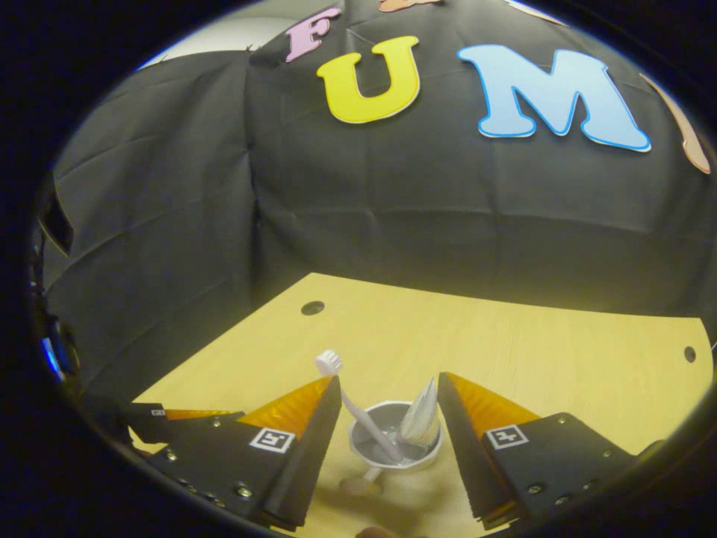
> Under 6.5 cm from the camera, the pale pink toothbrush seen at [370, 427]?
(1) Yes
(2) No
(2)
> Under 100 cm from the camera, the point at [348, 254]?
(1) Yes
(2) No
(1)
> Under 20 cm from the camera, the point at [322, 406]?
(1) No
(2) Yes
(2)
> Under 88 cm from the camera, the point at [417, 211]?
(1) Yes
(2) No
(1)
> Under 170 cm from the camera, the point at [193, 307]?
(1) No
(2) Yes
(2)
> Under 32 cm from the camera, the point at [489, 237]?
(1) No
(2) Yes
(1)
